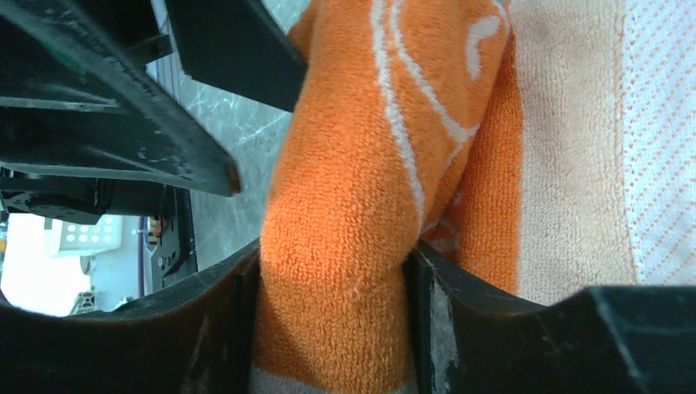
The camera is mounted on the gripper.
the towel at pixel [489, 139] lateral position vs fingertips: right 0.062 metres
forward reach from the fingertips to the towel at pixel [489, 139]: 0.031 metres
